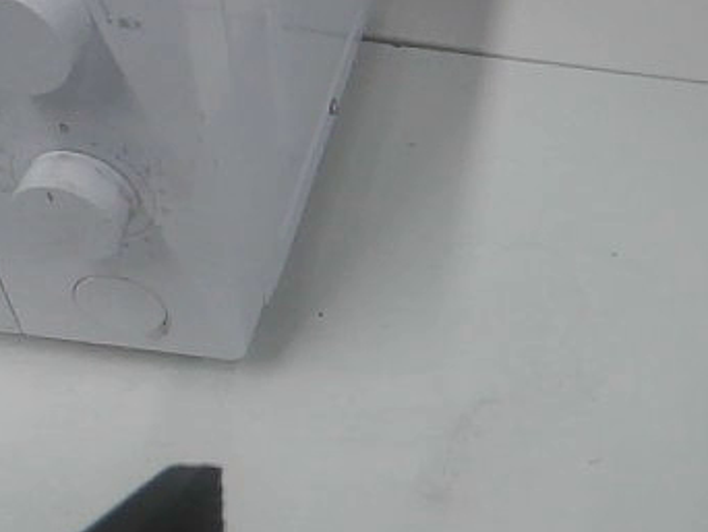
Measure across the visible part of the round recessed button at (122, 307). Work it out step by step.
Actual size ≈ 3.7 cm
Edges: (73, 291), (167, 322)
Apparent size = √((167 − 73)² + (322 − 291)²) = 99 px
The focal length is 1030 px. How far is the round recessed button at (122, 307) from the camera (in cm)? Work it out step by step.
Distance from the camera = focal length × actual size / apparent size = 1030 × 3.7 / 99 = 38.5 cm
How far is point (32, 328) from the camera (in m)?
0.423
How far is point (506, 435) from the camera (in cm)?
43.2
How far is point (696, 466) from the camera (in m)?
0.431
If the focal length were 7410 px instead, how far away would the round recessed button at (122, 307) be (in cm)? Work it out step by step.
Distance from the camera = focal length × actual size / apparent size = 7410 × 3.7 / 99 = 276.9 cm
